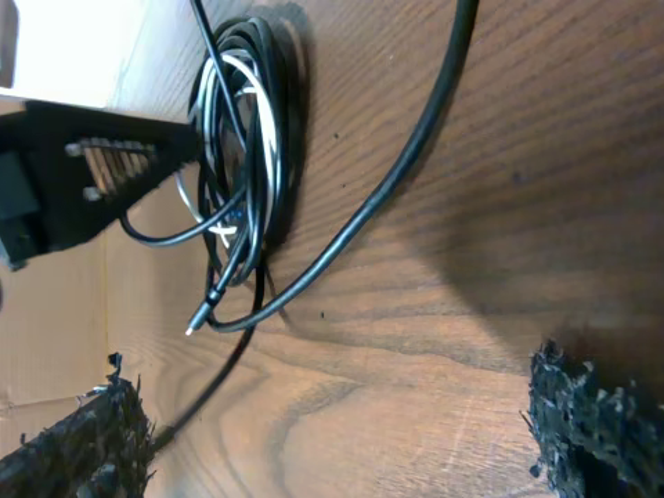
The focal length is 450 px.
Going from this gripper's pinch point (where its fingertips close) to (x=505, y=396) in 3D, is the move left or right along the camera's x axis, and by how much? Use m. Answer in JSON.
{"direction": "right", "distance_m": 0.043}

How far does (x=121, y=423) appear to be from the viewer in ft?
0.28

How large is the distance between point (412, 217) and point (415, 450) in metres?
0.07

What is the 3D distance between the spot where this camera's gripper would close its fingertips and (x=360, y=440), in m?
0.07

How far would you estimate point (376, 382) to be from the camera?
14.8 centimetres

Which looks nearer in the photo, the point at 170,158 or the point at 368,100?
the point at 368,100

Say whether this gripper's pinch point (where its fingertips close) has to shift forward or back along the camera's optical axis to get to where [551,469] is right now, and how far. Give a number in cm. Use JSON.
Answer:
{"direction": "back", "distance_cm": 1.8}

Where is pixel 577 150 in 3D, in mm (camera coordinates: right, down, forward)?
(50, -20, 91)

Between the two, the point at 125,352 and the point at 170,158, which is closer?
the point at 170,158

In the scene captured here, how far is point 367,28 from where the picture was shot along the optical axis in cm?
15.0

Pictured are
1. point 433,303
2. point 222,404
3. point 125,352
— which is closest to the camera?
point 433,303

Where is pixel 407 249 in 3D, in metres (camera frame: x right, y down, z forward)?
(0.023, 0.000, 0.134)

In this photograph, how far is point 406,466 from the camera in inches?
5.37

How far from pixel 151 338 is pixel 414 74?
1.458ft

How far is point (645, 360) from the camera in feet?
0.27

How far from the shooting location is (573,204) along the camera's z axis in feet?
0.30

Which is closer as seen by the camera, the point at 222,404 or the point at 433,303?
the point at 433,303

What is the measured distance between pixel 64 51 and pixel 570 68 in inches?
35.63

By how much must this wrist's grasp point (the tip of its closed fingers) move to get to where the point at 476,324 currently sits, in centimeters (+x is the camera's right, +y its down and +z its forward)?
(3.8, -1.5, 1.8)

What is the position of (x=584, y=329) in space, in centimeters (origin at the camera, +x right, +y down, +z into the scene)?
(5.1, 1.6, 9.0)

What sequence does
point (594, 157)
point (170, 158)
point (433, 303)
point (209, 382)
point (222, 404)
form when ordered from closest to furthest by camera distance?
point (594, 157)
point (433, 303)
point (170, 158)
point (222, 404)
point (209, 382)

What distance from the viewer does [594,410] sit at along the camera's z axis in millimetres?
74

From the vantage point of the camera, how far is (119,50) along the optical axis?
69.5cm

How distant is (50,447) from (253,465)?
7.63 inches

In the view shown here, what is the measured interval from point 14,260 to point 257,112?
12.1 cm

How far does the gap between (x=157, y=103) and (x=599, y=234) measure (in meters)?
0.46

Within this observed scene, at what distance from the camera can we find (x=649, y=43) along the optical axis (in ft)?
0.26
